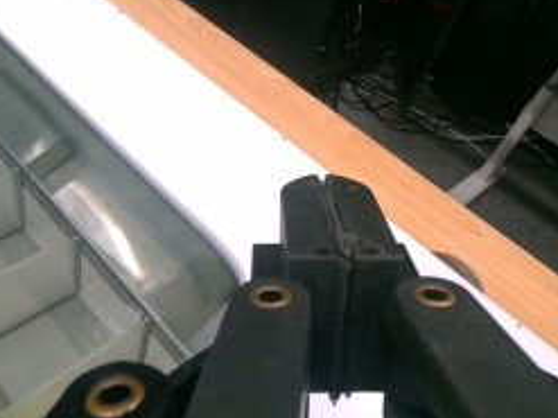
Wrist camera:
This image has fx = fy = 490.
(1) Tell me if the surface at <107, 272> is beyond 13 centimetres from the camera. True or false?
Solution: True.
(2) Ranking the surface at <471, 355> and the surface at <240, 55> by distance from the camera, which comes out farther?
Solution: The surface at <240, 55>.
(3) what depth is the surface at <416, 242> at
Solution: 32.5 centimetres.
(4) Compute the depth of the surface at <188, 37> in camera coordinates.
Solution: 47.0 centimetres.
(5) How far is the surface at <410, 12> from where the picture was taken?
Solution: 185.6 centimetres.
